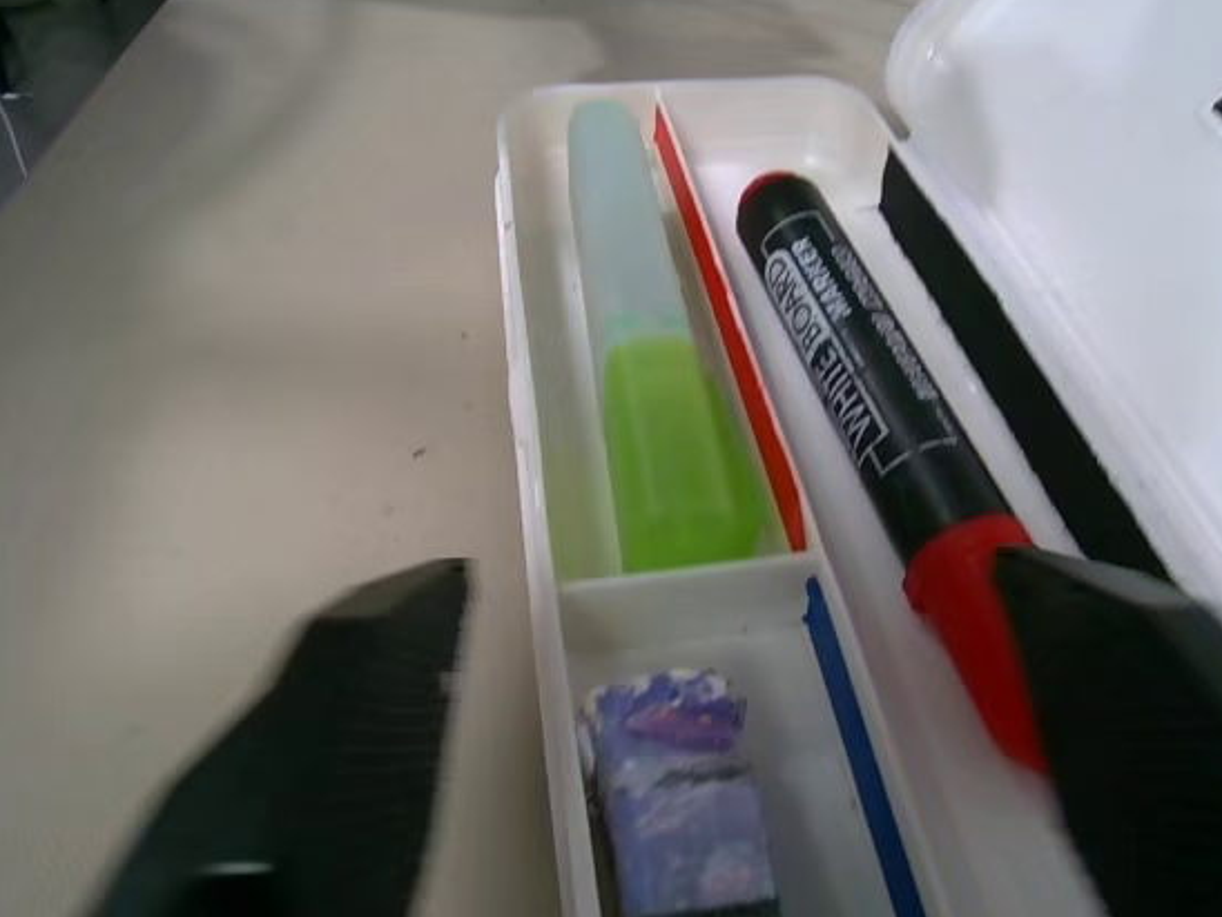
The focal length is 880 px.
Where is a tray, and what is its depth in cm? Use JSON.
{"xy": [531, 418], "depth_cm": 14.7}
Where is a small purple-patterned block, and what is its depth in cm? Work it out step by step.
Position in the image: (681, 853)
Edge pixels: (614, 877), (768, 847)
Size in pixels = sqrt((768 - 614)^2 + (877 - 847)^2) = 157 px
True size: about 1.7 cm
Depth = focal length * true size / size in pixels = 880 * 1.7 / 157 = 9.5 cm
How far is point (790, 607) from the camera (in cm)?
13.3
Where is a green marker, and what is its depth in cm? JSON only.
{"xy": [643, 407], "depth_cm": 14.4}
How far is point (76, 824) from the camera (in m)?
0.12
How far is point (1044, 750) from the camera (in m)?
0.10
